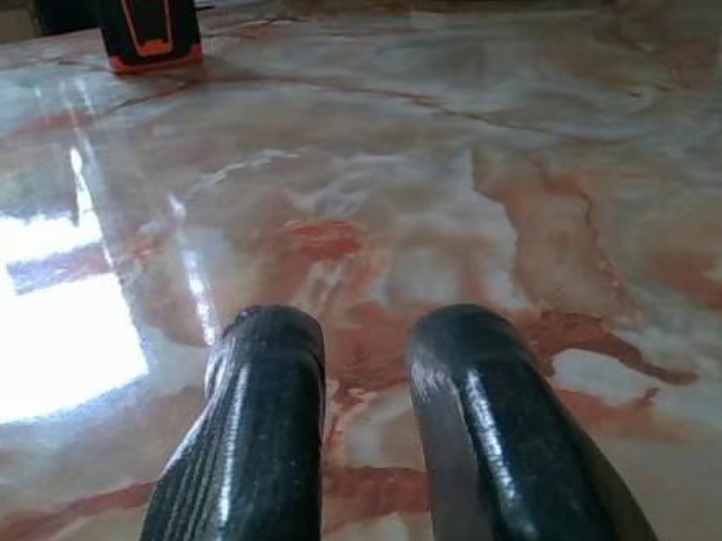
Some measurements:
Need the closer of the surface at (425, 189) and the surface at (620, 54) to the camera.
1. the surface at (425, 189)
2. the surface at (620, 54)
1

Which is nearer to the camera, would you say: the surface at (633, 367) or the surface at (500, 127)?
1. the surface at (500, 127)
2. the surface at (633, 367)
2

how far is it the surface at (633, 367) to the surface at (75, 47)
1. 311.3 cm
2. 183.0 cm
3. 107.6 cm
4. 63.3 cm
4

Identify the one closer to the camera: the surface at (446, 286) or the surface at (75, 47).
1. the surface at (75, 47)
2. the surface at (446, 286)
2

